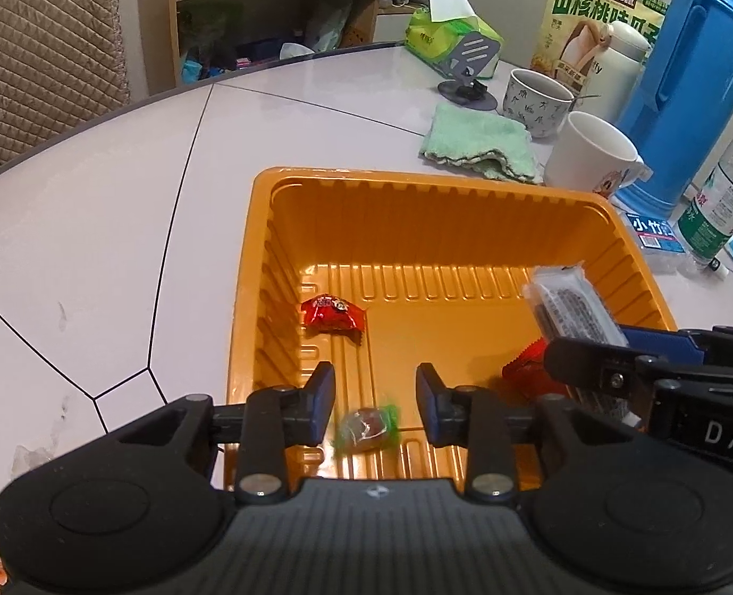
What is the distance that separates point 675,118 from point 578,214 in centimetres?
21.1

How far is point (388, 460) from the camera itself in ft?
0.681

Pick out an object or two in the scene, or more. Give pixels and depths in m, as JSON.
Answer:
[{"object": "ribbed orange plastic tray", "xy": [430, 188], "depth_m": 0.250}, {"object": "small green-wrapped candy", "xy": [367, 428], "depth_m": 0.201}]

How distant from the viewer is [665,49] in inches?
9.69

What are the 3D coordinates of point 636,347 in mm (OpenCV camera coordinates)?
(125, 25, 152)

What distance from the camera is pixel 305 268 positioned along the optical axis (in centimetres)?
27.5

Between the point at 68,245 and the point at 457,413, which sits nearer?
the point at 457,413

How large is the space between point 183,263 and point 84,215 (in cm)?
12.3

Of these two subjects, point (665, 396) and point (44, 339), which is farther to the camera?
point (44, 339)

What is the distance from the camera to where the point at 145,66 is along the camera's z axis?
3.074 feet

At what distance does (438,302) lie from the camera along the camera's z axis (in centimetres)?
27.6

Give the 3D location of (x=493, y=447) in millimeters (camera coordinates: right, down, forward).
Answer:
(25, 31, 73)

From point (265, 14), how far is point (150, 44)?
434mm

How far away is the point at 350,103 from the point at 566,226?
29.1 centimetres

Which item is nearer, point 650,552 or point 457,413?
point 650,552

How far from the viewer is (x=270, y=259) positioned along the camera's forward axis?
206 millimetres

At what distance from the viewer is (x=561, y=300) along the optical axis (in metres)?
0.158

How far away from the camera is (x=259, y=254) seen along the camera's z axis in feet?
0.651
